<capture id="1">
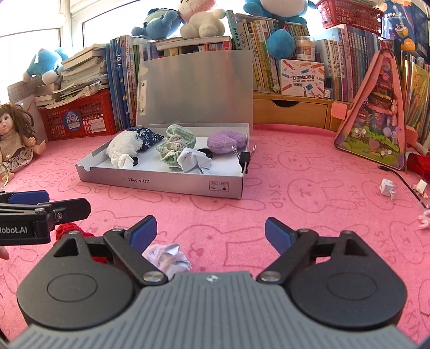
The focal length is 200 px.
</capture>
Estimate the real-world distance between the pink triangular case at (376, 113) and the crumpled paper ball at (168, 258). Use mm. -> 455 millimeters
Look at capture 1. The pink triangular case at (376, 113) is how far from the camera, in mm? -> 302 millimeters
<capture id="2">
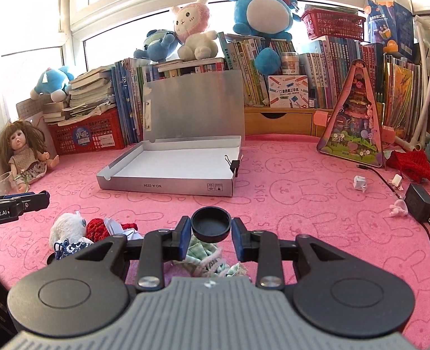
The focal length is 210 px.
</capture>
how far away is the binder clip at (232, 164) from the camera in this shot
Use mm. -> 394 millimeters
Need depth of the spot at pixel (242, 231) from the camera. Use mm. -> 107 millimeters
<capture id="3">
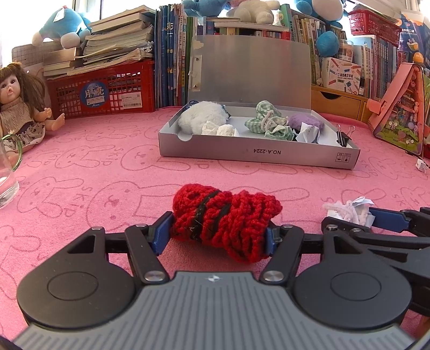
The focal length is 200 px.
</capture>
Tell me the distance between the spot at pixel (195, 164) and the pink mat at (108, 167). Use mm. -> 124 millimeters
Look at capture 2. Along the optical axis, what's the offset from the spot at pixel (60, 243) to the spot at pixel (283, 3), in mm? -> 269 millimeters
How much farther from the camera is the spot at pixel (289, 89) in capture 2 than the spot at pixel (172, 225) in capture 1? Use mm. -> 309 millimeters
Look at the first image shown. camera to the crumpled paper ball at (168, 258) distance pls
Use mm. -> 167 millimeters
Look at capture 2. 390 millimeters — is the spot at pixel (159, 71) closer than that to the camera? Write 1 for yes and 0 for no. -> 0
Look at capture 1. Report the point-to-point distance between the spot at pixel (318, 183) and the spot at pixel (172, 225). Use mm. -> 227 millimeters
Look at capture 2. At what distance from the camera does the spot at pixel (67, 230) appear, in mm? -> 244 millimeters
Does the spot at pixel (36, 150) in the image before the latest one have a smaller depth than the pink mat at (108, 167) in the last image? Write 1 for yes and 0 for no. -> 0
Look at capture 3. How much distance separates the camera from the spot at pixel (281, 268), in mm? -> 63 millimeters
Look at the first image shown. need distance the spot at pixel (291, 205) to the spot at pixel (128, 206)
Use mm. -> 223 millimeters
